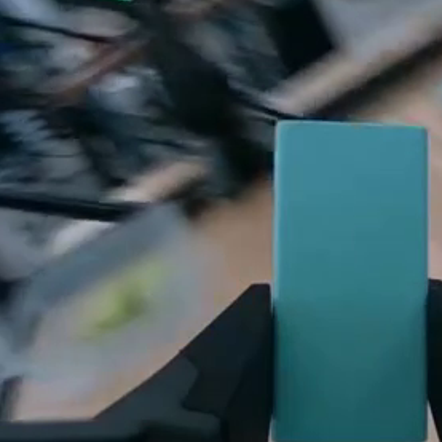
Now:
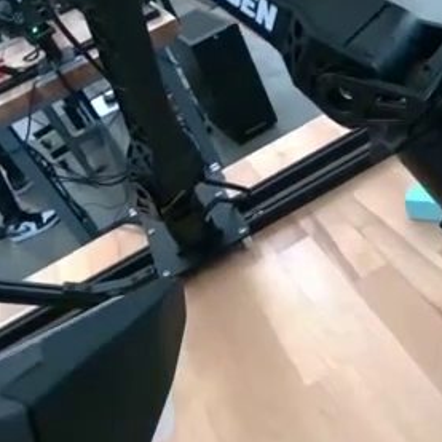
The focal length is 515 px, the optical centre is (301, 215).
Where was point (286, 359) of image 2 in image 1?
hidden
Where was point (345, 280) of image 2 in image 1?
hidden
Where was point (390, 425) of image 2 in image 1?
hidden
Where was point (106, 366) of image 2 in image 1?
on the gripper
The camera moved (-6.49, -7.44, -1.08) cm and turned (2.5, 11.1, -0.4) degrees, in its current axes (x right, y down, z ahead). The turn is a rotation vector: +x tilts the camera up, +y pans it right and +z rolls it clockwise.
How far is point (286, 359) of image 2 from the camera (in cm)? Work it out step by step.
Same point in image 1: hidden, so can't triangulate
Depth: about 50.2 cm
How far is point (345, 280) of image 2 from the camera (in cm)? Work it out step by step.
Same point in image 1: hidden, so can't triangulate
Depth: about 55.4 cm
